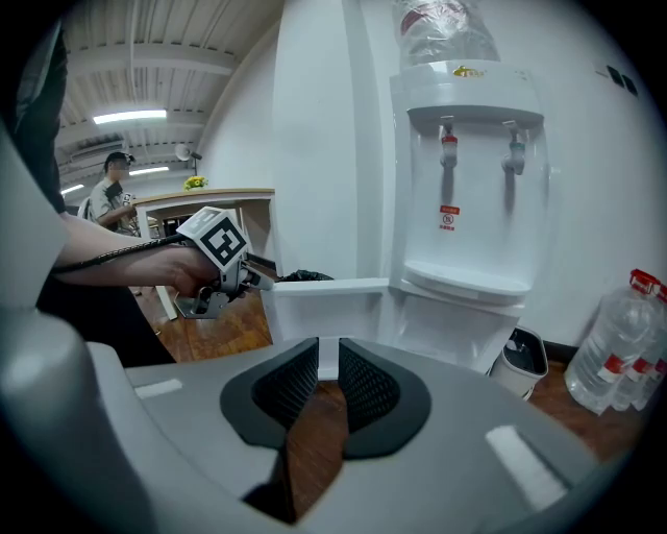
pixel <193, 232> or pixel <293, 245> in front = pixel <193, 232>
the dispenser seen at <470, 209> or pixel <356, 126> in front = the dispenser seen at <470, 209>
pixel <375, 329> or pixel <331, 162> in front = pixel <375, 329>
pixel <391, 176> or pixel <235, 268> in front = pixel <235, 268>
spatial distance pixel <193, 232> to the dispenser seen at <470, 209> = 16.7 in
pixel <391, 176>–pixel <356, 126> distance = 10.1 in
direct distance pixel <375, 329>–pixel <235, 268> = 13.5 in
